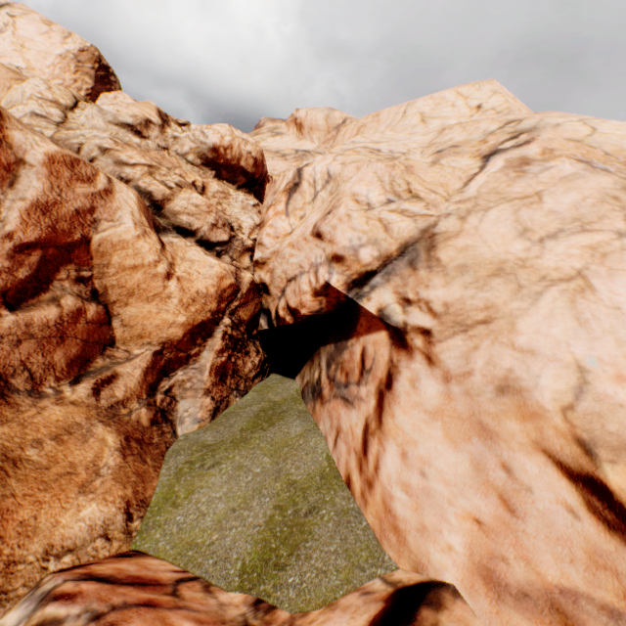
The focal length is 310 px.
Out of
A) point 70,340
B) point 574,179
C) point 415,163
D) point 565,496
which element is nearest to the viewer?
point 565,496

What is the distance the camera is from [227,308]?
10.4 metres

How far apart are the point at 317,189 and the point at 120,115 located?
6.96 metres

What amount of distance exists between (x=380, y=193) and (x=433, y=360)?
502cm

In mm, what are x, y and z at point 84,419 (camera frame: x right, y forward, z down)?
(-5279, 7234, 2453)

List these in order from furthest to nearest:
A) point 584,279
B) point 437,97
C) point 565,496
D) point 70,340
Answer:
1. point 437,97
2. point 70,340
3. point 584,279
4. point 565,496

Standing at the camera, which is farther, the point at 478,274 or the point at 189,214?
the point at 189,214

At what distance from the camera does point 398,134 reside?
13727 mm

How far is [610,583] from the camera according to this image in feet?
11.4

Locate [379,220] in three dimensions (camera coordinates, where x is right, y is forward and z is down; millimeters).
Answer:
(1628, 7719, -2279)

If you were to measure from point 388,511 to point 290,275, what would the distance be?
7106 millimetres

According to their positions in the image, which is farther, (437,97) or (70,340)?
(437,97)

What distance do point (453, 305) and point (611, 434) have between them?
2891 millimetres

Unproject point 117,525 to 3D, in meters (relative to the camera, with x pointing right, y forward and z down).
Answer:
(-4.19, 6.72, 4.57)

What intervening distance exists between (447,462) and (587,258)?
4143mm

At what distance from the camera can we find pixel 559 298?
16.3 ft

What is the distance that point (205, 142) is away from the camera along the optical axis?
1152 cm

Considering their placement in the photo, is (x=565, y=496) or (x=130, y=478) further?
(x=130, y=478)

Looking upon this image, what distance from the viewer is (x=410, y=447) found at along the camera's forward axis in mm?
6004

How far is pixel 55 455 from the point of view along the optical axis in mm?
6324

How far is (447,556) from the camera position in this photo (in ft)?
16.4

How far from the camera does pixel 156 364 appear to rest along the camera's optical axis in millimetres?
9297

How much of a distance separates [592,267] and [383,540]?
20.1 feet
